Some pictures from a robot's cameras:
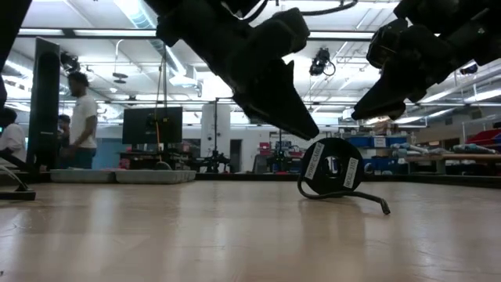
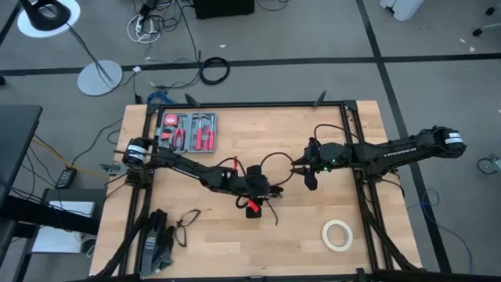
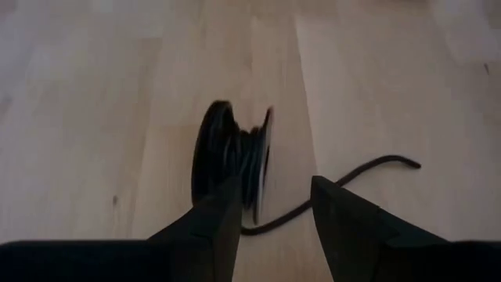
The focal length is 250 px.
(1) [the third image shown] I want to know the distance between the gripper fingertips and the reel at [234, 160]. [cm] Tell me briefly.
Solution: The gap between the jaw tips and the reel at [234, 160] is about 3.6 cm.
